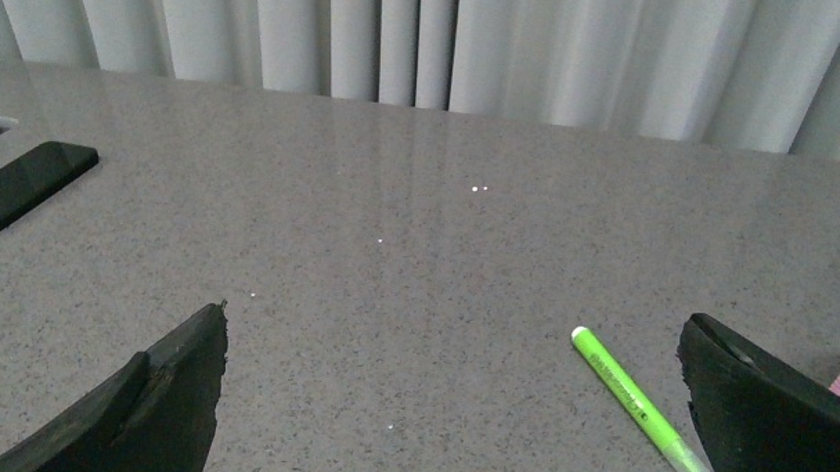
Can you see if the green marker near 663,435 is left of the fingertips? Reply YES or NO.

NO.

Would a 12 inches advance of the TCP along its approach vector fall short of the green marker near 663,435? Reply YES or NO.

NO.

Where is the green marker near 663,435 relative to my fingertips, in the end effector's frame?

6.0 inches to the right, 8.6 inches down and 5.5 inches forward.

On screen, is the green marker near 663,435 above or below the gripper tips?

Below.

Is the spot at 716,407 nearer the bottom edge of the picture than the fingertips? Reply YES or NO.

YES.

